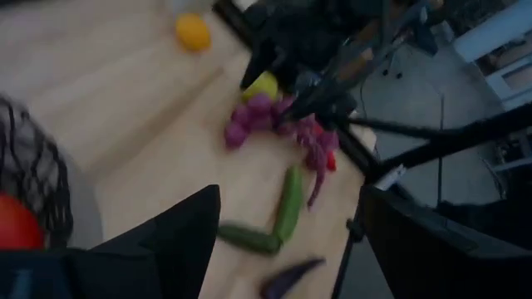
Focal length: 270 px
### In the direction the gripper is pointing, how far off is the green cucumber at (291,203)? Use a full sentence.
In the pointing direction, the distance still to close between the jaws and the green cucumber at (291,203) is 36 cm.

